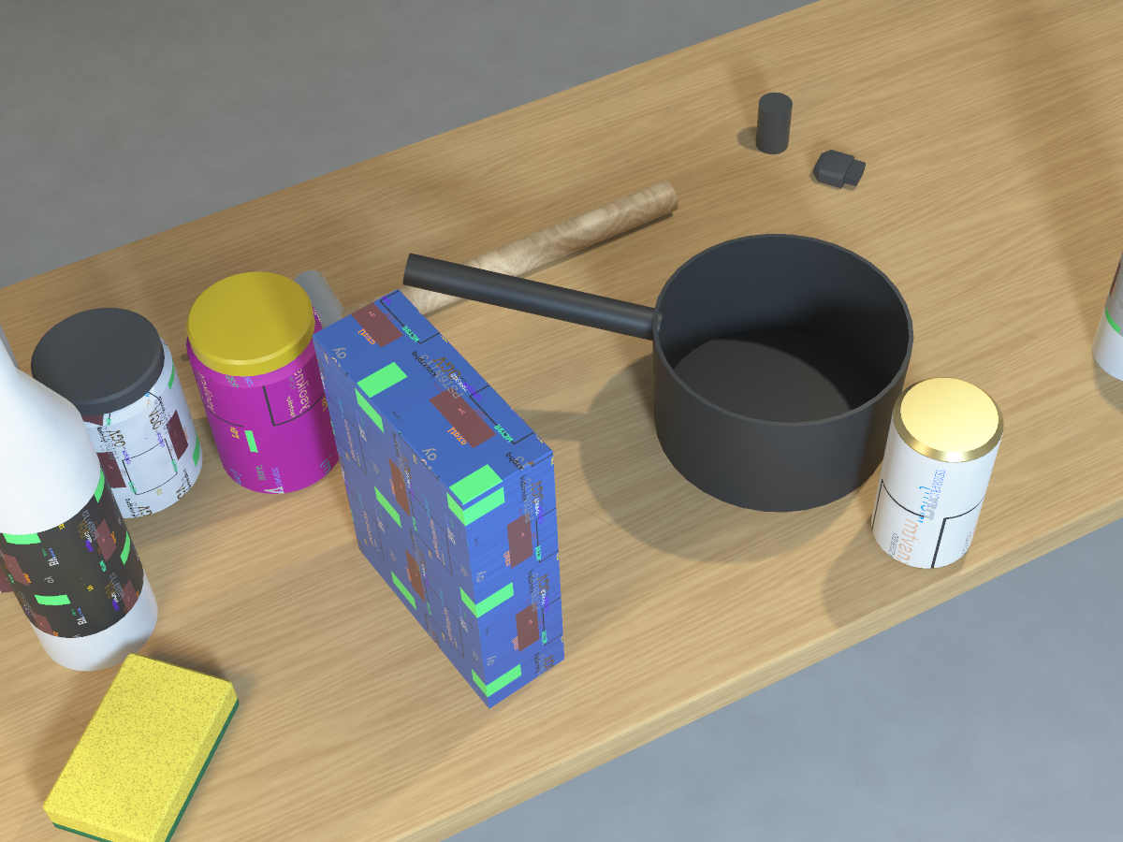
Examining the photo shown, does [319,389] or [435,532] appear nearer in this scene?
[435,532]

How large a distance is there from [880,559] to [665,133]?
438 millimetres

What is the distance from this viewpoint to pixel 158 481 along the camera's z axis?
1087 millimetres

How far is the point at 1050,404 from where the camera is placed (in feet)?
3.77

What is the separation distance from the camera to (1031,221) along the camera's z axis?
4.147 ft

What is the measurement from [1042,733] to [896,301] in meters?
0.87

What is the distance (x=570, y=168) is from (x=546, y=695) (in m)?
0.48

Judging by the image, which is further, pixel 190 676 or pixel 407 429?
pixel 190 676

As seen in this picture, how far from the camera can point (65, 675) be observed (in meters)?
1.04

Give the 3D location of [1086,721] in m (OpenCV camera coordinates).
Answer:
(0.574, 0.329, 1.799)

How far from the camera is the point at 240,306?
1.04 m

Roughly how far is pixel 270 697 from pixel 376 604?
0.09m

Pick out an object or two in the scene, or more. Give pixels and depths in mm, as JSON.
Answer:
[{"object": "can", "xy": [935, 471], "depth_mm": 984}, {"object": "cylinder", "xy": [773, 123], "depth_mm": 1295}]

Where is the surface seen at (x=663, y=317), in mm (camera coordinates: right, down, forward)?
(69, -70, 1111)

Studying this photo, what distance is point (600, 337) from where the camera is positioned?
1.20m

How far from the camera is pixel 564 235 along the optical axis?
123.6 cm

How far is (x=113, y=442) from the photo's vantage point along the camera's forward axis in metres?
1.04

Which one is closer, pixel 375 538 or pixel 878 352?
pixel 375 538
